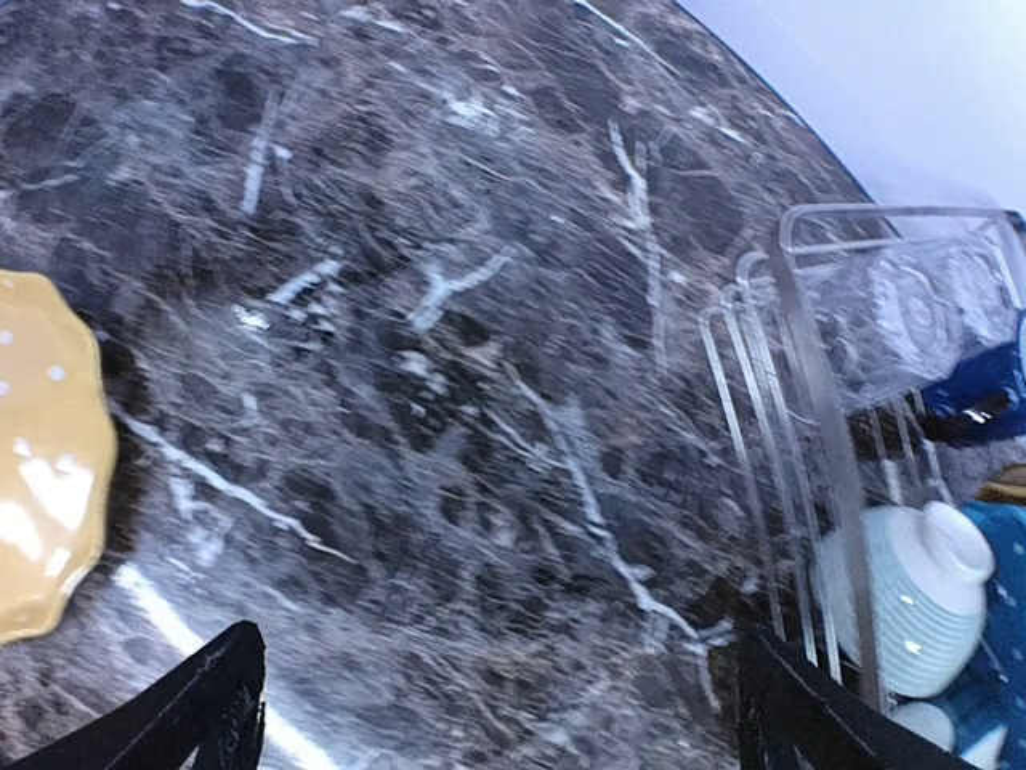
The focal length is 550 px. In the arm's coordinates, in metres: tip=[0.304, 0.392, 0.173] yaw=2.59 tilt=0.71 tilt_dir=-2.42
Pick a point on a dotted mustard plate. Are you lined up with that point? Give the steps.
Dotted mustard plate: at (58, 440)
Where the gripper would land, going straight down: (419, 574)
Error right in the picture: about -0.174 m
Error up in the picture: about 0.050 m
Picture right, in the arm's axes = (cos(yaw), sin(yaw)) = (cos(2.59), sin(2.59)) = (-0.852, 0.524)
Picture up, in the arm's axes = (-sin(yaw), cos(yaw)) = (-0.524, -0.852)
Move = error right * picture right + error up * picture up = -0.174 * (-0.852, 0.524) + 0.050 * (-0.524, -0.852) = (0.122, -0.134) m
New position = tip + move = (0.304, 0.392) + (0.122, -0.134) = (0.426, 0.258) m
Distance to move = sqrt(0.122^2 + (-0.134)^2) = 0.181 m
Lined up (within 0.02 m)? 0.181 >= 0.02, so no
